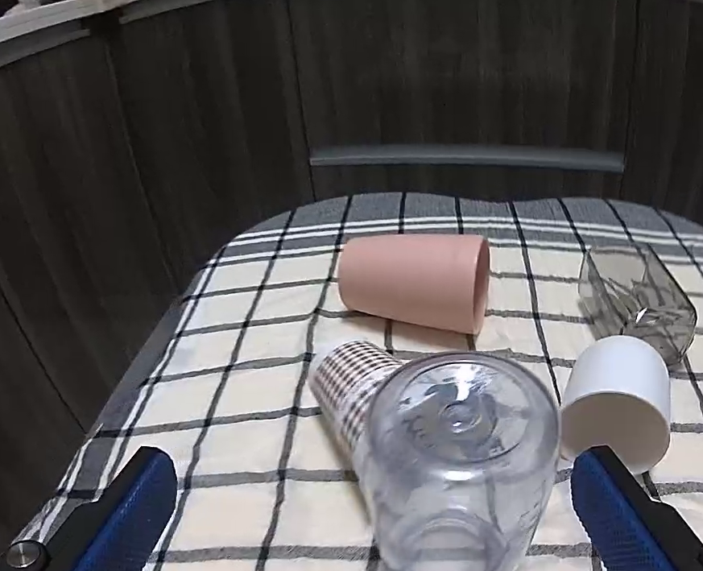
Operator: Find the checked paper cup. Give the pixel, then the depth in mm. Not visible? Then just say "can't see it".
Robot: 351,390, 259 mm
Operator: Need the farther of the point at 1,454 and the point at 290,436 from the camera.
Robot: point at 1,454
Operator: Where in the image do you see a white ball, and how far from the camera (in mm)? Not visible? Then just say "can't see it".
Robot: can't see it
Operator: please estimate depth for the white cup located at 616,413
(Unit: mm)
Not visible? Then just say "can't see it".
Robot: 229
Operator: Point to a pink cup, then give the depth in mm. Not visible? Then just say "can't see it".
Robot: 419,288, 348 mm
